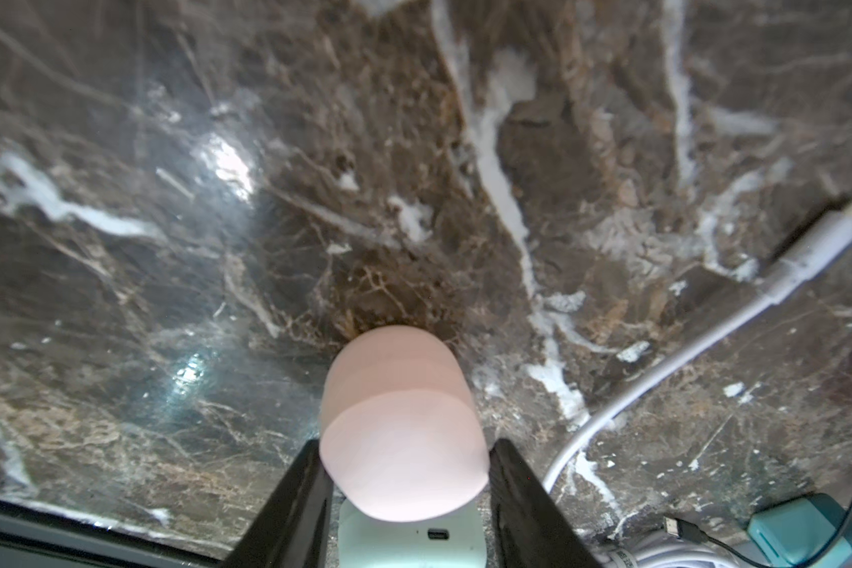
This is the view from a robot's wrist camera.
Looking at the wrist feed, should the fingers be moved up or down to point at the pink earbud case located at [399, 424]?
up
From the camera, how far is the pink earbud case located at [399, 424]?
0.08 m
